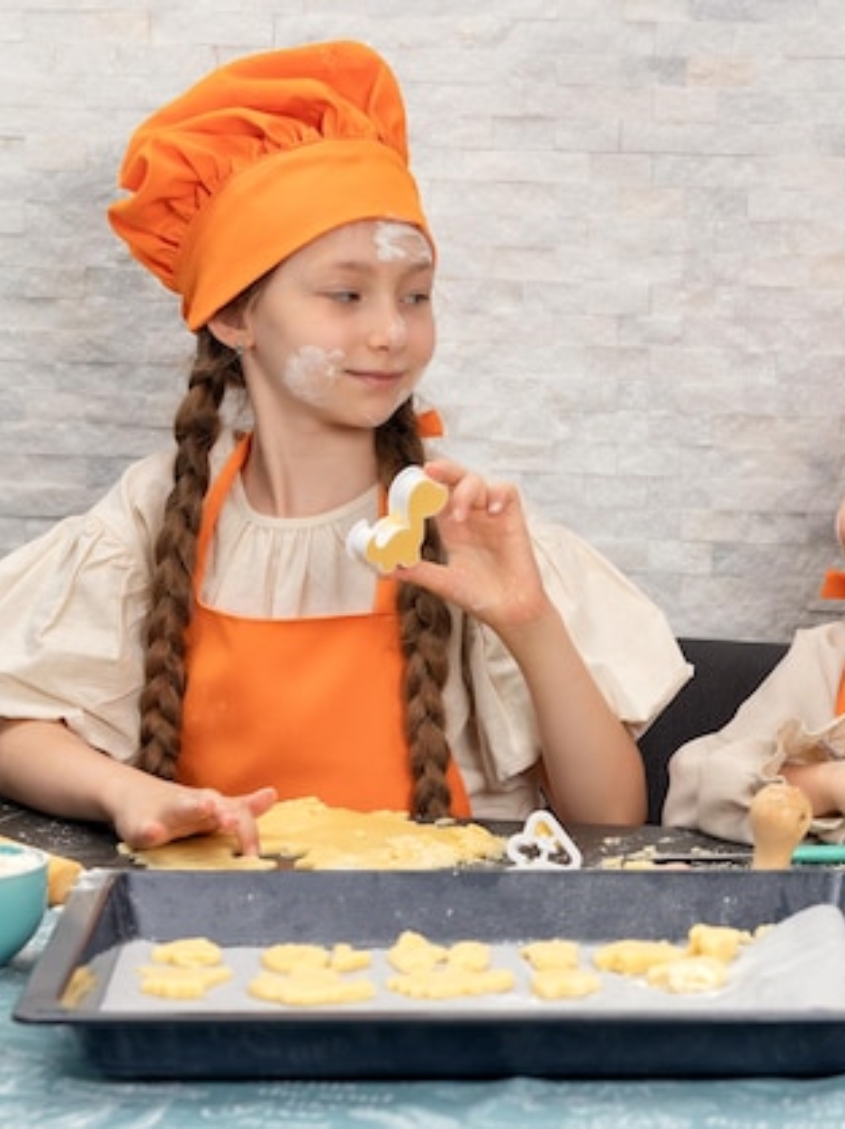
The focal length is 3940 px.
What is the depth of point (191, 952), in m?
2.062
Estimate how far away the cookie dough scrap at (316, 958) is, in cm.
206.1
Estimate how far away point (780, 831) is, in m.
2.295
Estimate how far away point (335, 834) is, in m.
2.486
